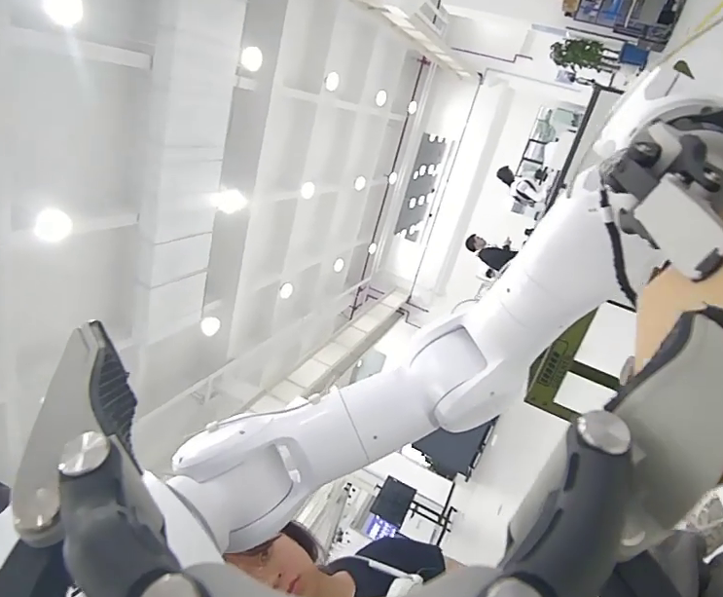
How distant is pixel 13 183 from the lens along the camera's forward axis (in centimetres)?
322.6

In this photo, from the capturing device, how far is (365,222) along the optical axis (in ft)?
21.245

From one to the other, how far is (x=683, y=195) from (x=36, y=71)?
160.92 inches

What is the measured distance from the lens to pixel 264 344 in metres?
5.593

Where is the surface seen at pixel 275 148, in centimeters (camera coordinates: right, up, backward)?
(-88.5, 157.9, -477.7)

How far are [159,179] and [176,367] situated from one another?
1.906 metres

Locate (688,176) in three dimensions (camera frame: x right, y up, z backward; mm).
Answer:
(133, 50, -178)

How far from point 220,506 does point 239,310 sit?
490.2 centimetres

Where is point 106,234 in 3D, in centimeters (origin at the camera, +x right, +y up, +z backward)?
(-217.1, 56.1, -392.4)

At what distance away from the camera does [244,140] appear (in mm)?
4591

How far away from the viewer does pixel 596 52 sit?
11.692ft

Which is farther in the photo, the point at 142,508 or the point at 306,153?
the point at 306,153

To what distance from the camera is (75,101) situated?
3372 millimetres

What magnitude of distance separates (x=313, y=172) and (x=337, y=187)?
0.456 m

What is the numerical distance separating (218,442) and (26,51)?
3.758 meters

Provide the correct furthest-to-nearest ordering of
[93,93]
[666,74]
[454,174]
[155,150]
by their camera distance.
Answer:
[454,174]
[155,150]
[93,93]
[666,74]

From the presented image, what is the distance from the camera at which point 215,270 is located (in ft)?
15.943

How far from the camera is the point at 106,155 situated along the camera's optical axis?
3690mm

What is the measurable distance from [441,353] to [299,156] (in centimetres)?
490.7

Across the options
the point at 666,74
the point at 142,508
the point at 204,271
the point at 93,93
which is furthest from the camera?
the point at 204,271

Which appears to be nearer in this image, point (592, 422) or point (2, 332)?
point (592, 422)

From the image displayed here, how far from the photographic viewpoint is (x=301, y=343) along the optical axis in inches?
243.48

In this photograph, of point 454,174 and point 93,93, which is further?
point 454,174
